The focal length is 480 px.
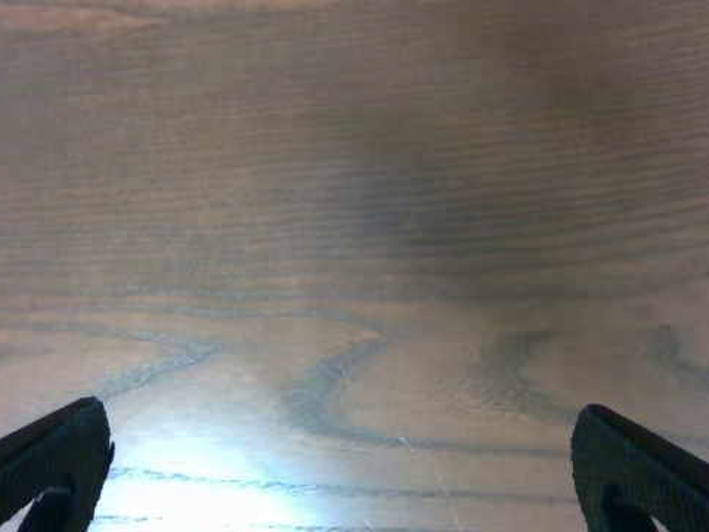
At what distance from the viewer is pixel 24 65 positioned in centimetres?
26.0

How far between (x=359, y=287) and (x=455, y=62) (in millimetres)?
130

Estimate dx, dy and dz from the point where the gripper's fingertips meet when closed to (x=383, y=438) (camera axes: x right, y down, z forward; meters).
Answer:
(0.017, 0.047, 0.133)

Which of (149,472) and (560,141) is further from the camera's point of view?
(560,141)

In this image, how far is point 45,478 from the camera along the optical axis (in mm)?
74

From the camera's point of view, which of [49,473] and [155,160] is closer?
[49,473]

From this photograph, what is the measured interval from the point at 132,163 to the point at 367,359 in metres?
0.161

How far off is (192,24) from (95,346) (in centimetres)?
18.2

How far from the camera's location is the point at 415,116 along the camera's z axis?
0.824 ft

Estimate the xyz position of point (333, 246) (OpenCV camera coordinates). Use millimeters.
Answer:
(-11, -10, 242)

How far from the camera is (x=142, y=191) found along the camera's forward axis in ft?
0.813

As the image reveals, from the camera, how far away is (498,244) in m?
0.241

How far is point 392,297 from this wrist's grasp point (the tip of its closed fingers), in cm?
14.6

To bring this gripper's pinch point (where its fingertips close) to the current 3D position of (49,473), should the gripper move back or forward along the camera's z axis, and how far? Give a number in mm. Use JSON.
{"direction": "back", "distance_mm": 19}

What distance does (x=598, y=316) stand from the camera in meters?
0.235

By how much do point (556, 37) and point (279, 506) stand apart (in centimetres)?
27.6

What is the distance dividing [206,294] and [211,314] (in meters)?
0.010

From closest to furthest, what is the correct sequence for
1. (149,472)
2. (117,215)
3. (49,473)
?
1. (49,473)
2. (149,472)
3. (117,215)

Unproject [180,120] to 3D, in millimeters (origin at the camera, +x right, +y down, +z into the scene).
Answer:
(-94, -78, 253)

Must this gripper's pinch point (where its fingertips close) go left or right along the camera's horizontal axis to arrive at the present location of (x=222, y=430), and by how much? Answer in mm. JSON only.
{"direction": "left", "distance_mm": 60}

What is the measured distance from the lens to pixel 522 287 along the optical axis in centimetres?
23.8

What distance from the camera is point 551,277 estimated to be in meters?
0.238

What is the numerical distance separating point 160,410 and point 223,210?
0.104m

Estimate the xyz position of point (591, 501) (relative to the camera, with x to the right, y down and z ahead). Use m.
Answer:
(0.044, 0.043, 0.089)

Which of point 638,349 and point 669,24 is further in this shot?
point 669,24

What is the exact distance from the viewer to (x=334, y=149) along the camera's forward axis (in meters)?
0.249

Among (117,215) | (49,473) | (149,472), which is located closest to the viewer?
(49,473)
